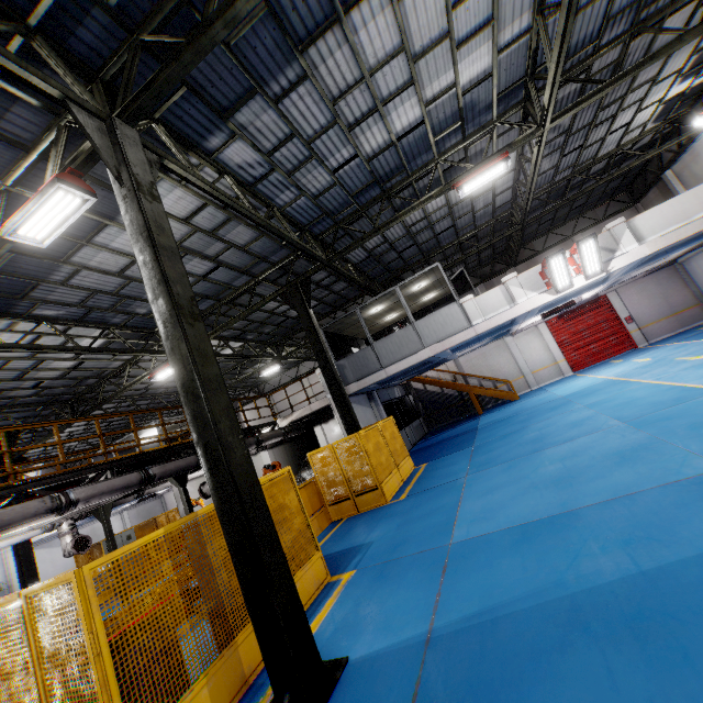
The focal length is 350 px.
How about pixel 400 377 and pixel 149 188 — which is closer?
pixel 149 188

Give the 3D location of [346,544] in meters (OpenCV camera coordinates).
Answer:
(-0.12, 4.59, 8.38)

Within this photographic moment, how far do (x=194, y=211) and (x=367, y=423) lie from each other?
12.0m

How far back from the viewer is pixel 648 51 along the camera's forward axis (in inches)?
412

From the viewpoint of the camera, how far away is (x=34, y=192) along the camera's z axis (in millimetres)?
6996

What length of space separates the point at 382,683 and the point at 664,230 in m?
15.1

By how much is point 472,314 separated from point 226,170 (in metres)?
9.89

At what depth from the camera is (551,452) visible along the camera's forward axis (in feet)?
28.3

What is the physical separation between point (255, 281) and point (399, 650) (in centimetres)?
1219

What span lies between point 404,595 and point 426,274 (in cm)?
1238

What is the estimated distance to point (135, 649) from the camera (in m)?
3.68

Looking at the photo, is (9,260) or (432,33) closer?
(432,33)

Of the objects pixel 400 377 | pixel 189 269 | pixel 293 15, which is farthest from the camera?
pixel 400 377

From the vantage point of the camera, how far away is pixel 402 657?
12.5 feet

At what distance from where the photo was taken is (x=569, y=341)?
2289 centimetres

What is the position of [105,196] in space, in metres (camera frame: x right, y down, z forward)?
(-5.43, -3.44, 7.78)

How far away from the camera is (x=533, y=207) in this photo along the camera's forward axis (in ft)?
60.8

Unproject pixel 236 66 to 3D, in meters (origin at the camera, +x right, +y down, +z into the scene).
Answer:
(-2.09, -5.19, 6.39)

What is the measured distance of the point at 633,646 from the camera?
2.82 meters

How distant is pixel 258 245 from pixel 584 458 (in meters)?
10.8

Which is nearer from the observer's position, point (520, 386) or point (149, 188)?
point (149, 188)

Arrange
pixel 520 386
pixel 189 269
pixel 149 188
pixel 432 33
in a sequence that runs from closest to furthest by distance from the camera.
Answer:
1. pixel 149 188
2. pixel 432 33
3. pixel 189 269
4. pixel 520 386

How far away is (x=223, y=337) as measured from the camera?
58.9 ft
